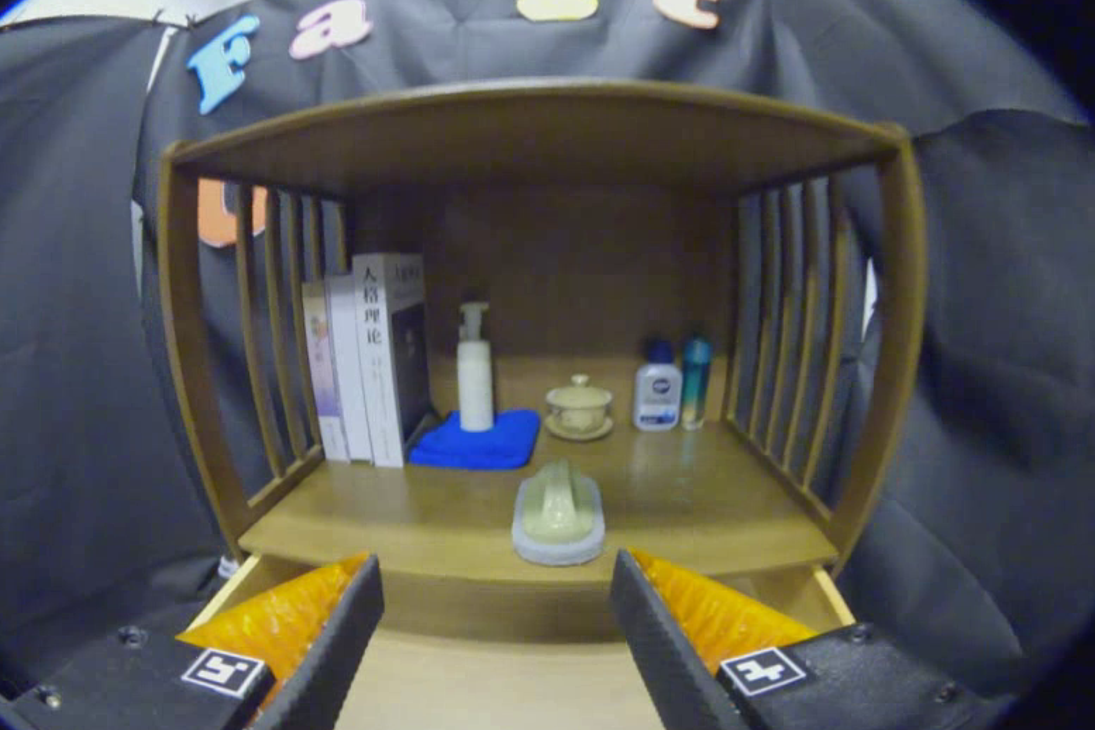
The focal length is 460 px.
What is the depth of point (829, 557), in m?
0.276
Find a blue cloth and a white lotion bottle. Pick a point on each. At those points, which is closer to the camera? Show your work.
Blue cloth: at (499, 448), depth ~ 52.3 cm
White lotion bottle: at (474, 350), depth ~ 57.7 cm
Depths: 52.3 < 57.7
Closer: blue cloth
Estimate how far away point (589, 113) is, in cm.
26.5
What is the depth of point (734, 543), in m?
0.327
